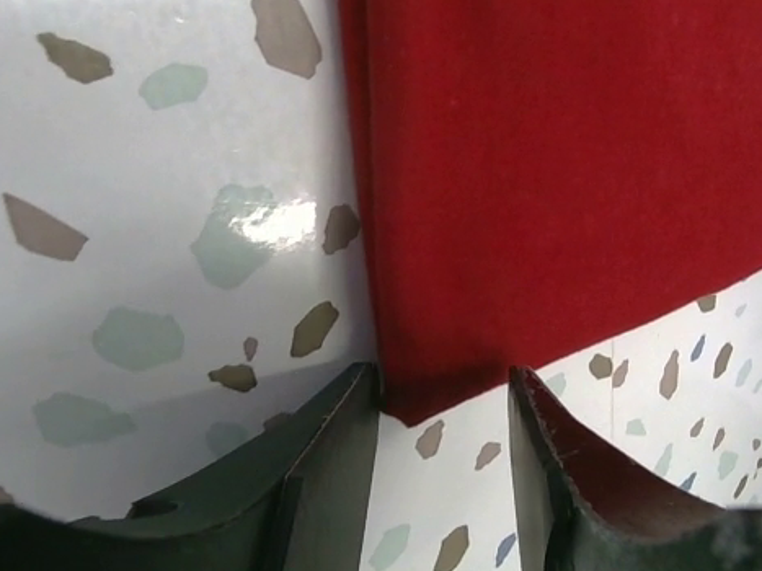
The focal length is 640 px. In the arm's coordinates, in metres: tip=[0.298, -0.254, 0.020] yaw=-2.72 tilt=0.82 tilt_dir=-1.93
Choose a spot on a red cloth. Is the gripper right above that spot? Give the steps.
Red cloth: pixel (615, 79)
Where the gripper would land: (427, 369)
Offset right in the picture ≈ 0.062 m
Offset up in the picture ≈ 0.068 m
Picture right, in the arm's axes = (cos(yaw), sin(yaw)) = (cos(-2.72), sin(-2.72)) = (-0.912, -0.409)
Picture up, in the arm's axes = (-sin(yaw), cos(yaw)) = (0.409, -0.912)
Move = offset right × picture right + offset up × picture up = 0.062 × (-0.912, -0.409) + 0.068 × (0.409, -0.912) = (-0.029, -0.087) m
Goal = tip + move = (0.298, -0.254) + (-0.029, -0.087) = (0.269, -0.341) m
Distance to move = √((-0.029)² + (-0.087)²) = 0.092 m
Lined up (within 0.02 m)? 0.092 ≥ 0.02, so no
